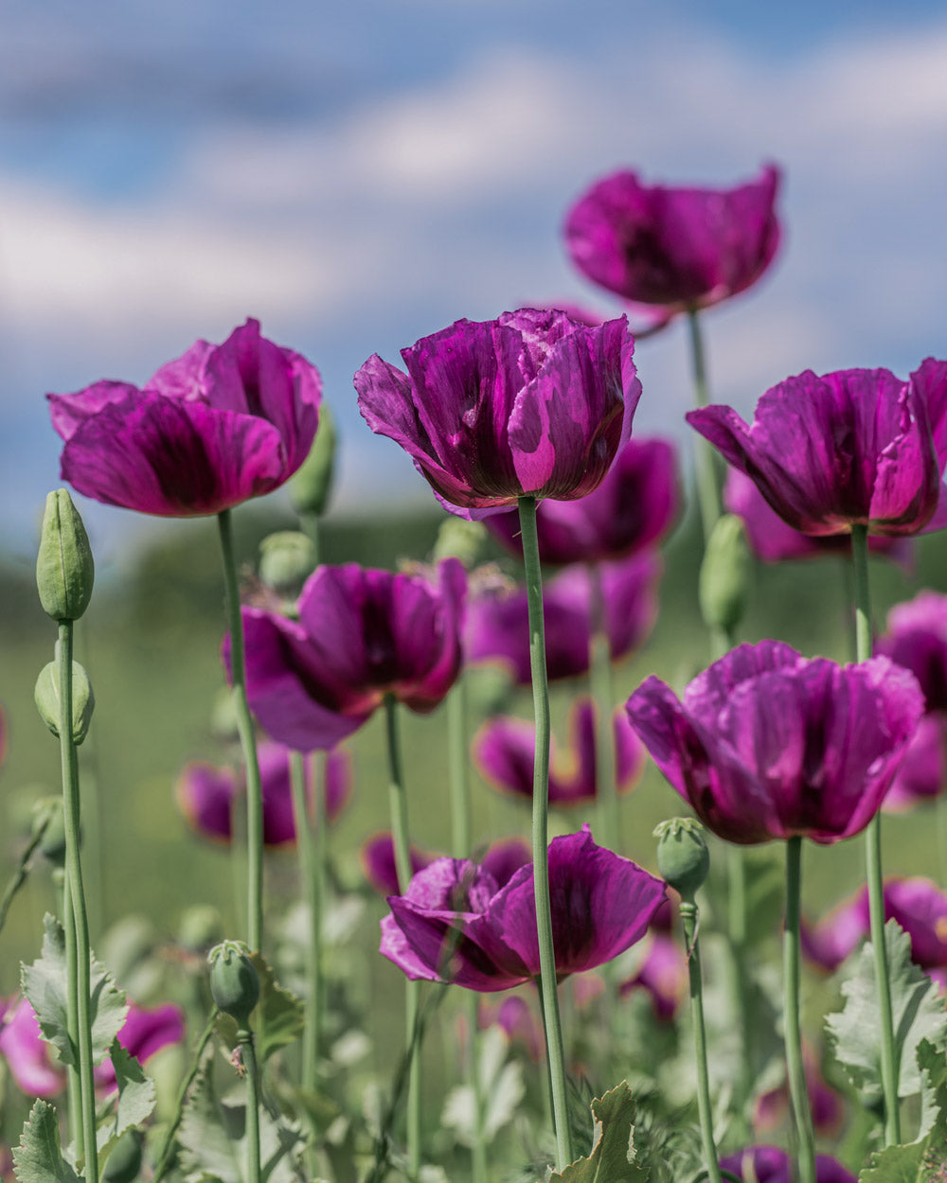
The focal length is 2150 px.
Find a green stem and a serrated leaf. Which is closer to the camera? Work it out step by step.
Green stem: at (544, 828), depth ~ 55.4 cm
Serrated leaf: at (55, 997), depth ~ 64.9 cm
Compare the depths: 55.4 < 64.9
Answer: green stem
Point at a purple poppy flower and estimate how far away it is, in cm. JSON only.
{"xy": [780, 741], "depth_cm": 60.3}
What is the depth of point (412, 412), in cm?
59.4
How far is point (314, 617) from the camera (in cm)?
74.0
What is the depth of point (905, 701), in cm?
59.6
